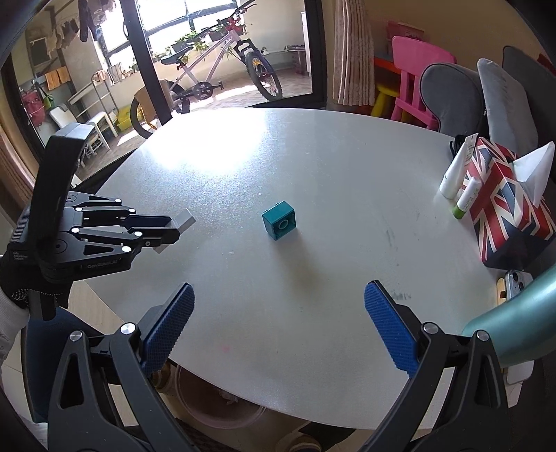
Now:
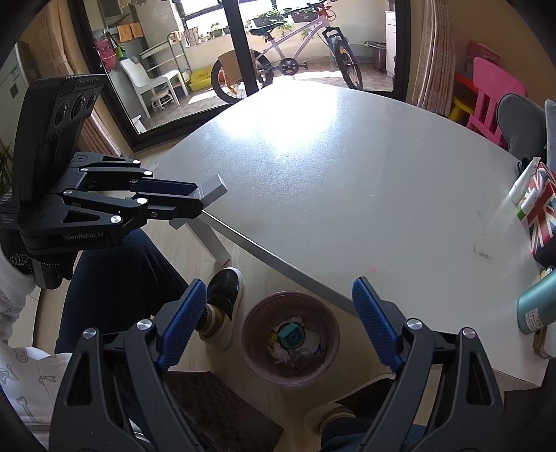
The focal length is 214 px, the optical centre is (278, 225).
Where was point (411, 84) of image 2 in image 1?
[330, 81]
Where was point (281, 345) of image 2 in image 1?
hidden
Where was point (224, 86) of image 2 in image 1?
[144, 123]
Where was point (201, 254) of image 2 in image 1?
hidden
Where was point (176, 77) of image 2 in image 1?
[104, 119]
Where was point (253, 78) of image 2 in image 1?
[168, 111]
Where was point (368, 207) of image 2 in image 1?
[223, 270]
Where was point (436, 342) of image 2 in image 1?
on the gripper
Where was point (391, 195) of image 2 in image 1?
[253, 246]
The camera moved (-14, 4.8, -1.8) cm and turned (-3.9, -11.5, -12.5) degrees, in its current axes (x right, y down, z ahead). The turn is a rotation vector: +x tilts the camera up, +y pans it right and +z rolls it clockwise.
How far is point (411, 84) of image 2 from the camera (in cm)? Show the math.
In image 1: (330, 81)
Lens distortion: too large to triangulate
Depth ≈ 103.0 cm
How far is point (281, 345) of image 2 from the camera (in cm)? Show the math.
In image 1: hidden, so can't triangulate
Depth ≈ 53.0 cm
